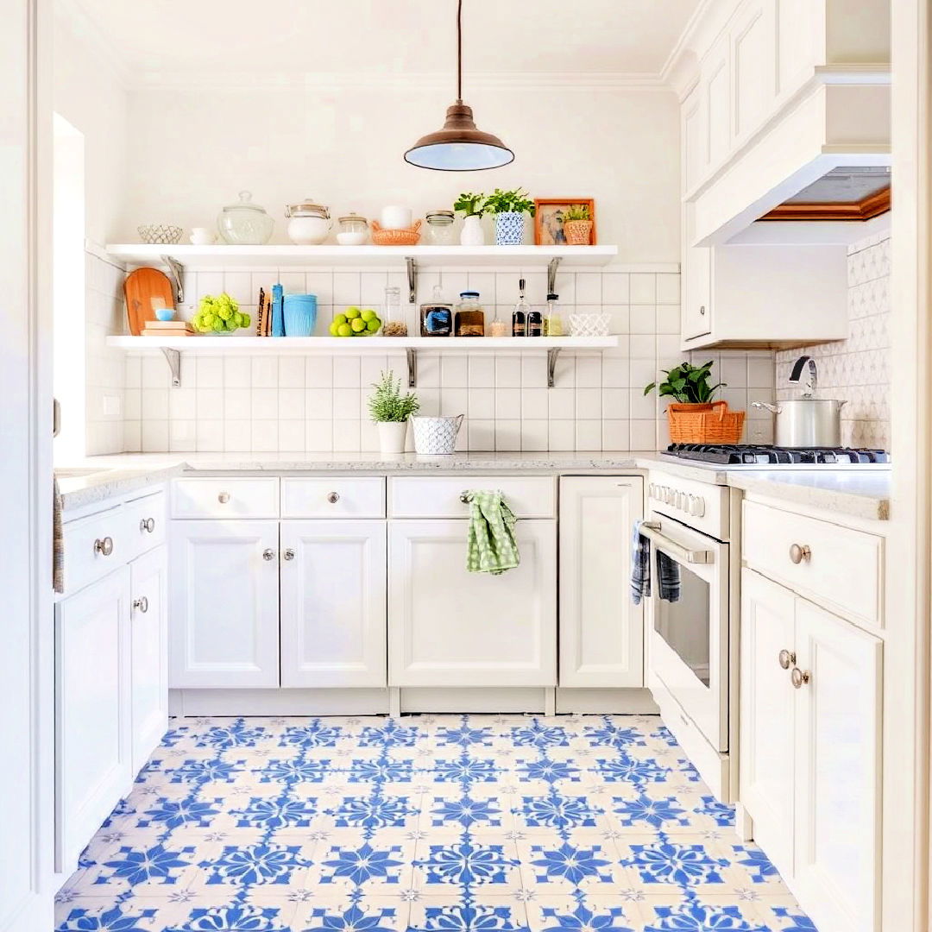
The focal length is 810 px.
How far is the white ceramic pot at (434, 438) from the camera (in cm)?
304.7
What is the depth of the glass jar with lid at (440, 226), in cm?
317.2
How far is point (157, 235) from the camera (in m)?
3.156
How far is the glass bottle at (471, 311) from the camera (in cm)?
313.7
